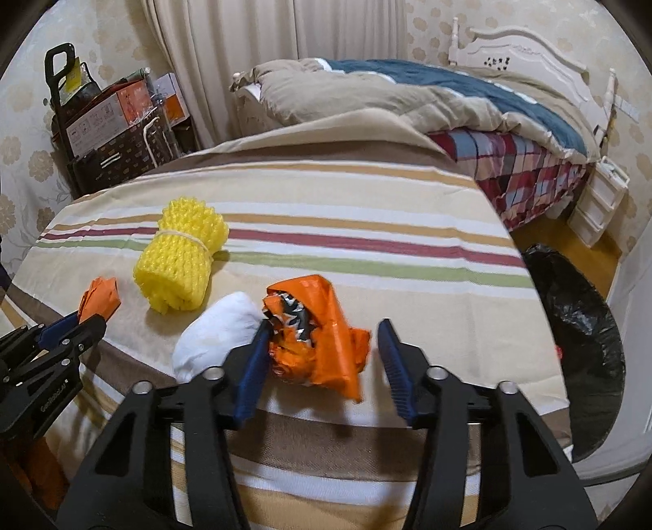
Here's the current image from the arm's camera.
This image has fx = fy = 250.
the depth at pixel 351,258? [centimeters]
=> About 17.0 cm
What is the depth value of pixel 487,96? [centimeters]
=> About 41.2 cm
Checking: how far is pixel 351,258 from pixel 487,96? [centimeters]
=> About 59.3 cm
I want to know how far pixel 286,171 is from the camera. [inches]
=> About 10.0 in
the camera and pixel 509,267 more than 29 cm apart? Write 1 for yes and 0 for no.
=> 0
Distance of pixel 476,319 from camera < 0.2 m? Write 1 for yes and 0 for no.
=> 1
